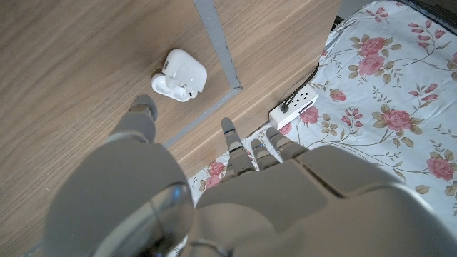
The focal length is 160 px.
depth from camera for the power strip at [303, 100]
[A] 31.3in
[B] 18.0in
[B]

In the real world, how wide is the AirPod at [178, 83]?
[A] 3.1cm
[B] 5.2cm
[B]

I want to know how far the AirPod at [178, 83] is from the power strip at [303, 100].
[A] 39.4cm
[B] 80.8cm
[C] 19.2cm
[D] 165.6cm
[A]

